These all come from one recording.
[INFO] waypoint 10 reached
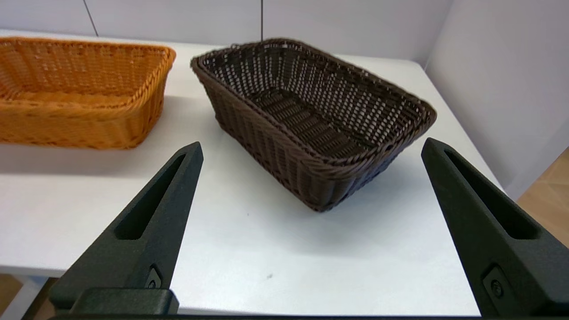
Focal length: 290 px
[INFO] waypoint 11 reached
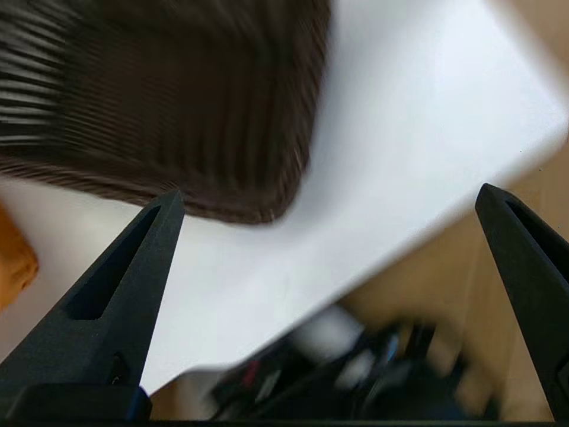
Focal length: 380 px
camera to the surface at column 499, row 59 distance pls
approx. 34.4 cm

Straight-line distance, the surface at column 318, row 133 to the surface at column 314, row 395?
approx. 24.5 cm

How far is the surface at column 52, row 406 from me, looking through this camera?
approx. 6.2 cm

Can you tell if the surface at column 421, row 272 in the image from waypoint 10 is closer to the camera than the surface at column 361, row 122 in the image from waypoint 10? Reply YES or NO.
YES

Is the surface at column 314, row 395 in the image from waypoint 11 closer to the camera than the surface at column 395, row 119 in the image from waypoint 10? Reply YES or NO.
YES

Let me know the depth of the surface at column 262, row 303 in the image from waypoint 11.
approx. 36.9 cm

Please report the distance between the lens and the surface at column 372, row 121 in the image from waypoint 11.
approx. 36.4 cm

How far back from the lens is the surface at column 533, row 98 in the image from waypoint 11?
approx. 33.9 cm

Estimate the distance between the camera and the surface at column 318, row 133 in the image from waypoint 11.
approx. 37.5 cm

